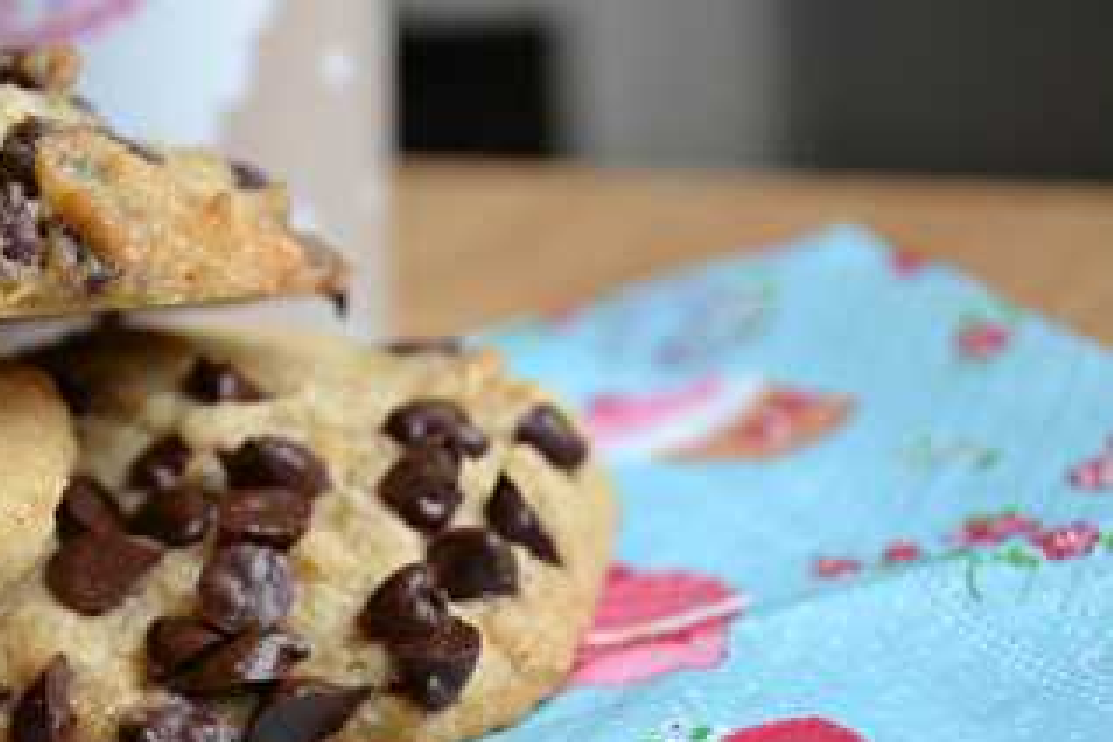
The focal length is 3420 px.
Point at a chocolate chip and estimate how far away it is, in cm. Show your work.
Pixel: (243, 663)
Edge pixels: (169, 684), (306, 645)
Apparent span = √((306 − 169)² + (684 − 645)²) = 142 px
True span ≈ 1.1 cm
Distance = focal length × true span / apparent span = 3420 × 1.1 / 142 = 26.5 cm
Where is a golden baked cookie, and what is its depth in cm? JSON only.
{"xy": [285, 561], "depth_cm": 27.7}
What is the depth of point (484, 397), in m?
0.31
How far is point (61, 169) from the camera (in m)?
0.26
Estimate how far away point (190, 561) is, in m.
0.28
